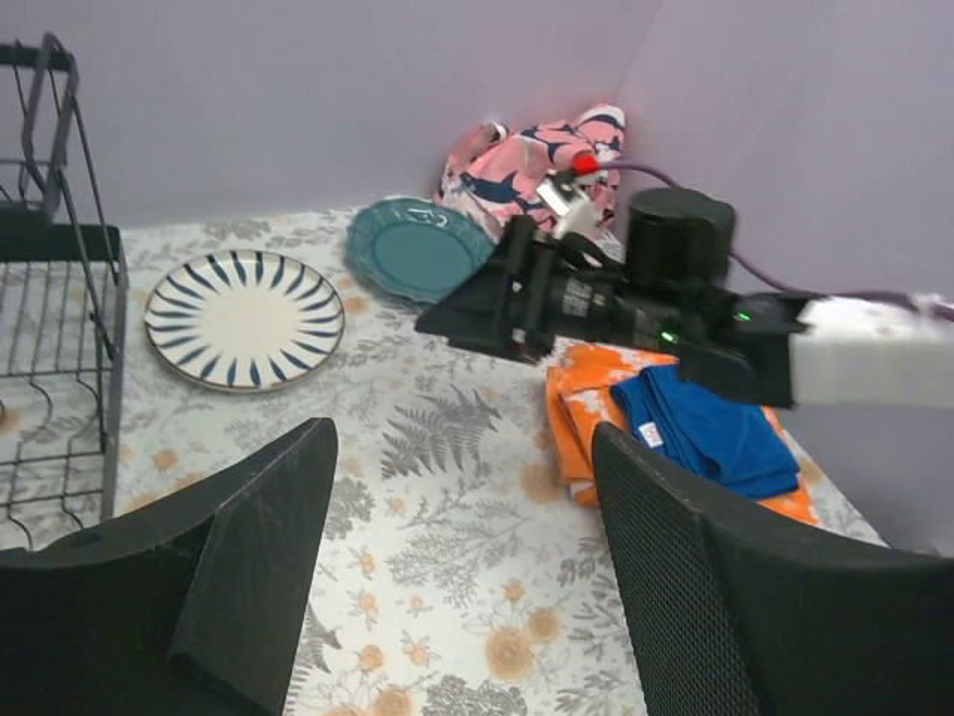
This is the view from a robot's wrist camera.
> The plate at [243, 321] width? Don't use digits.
twenty centimetres
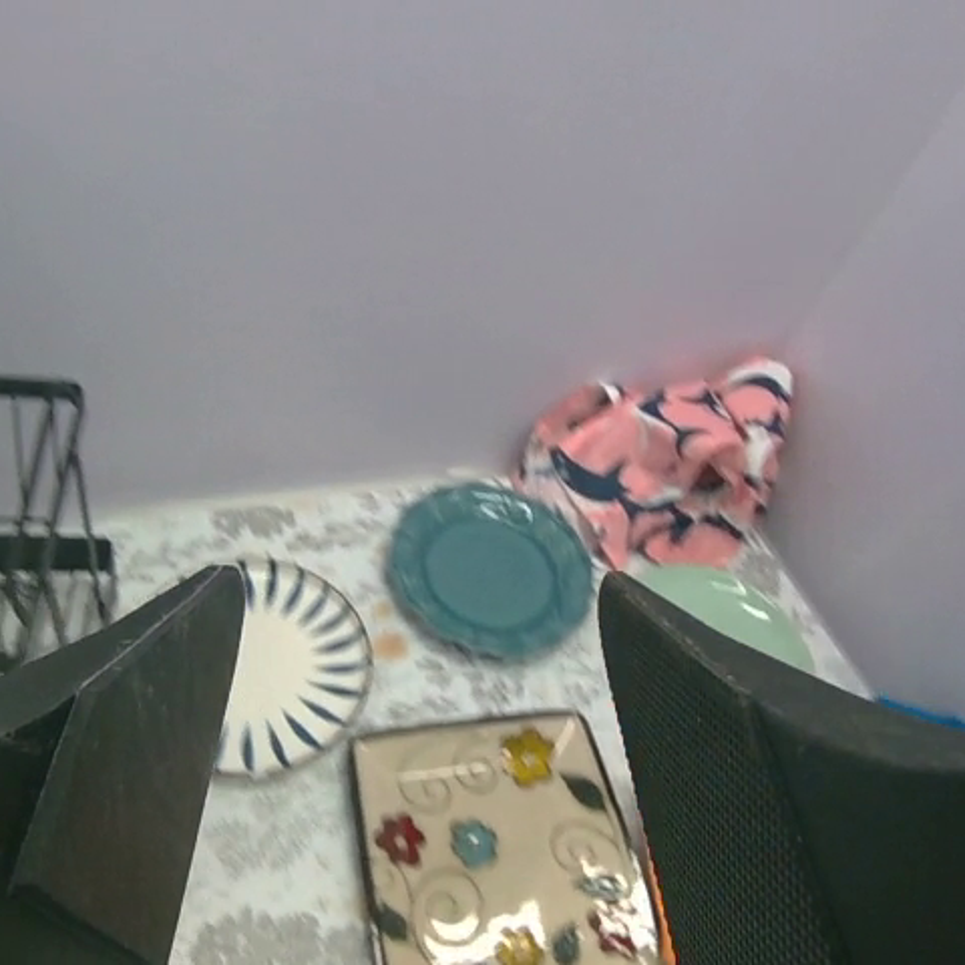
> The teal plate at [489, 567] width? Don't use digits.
twenty centimetres
